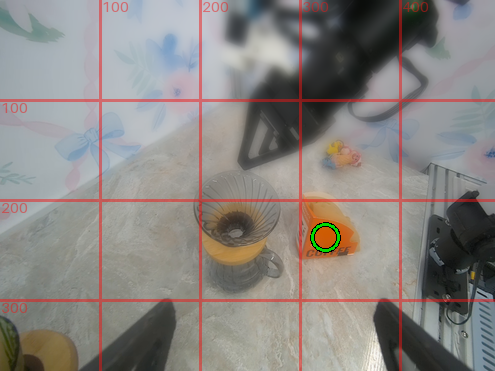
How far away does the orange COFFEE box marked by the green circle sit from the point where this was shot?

369 mm

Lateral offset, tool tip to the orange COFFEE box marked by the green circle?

Right by 89 mm

